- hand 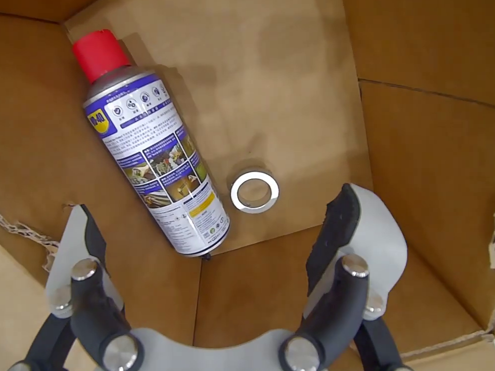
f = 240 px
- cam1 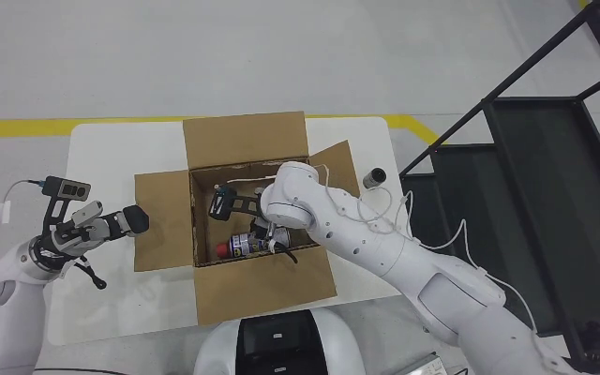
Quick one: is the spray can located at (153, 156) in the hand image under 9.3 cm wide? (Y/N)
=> Y
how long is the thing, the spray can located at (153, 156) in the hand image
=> Around 18.9 cm
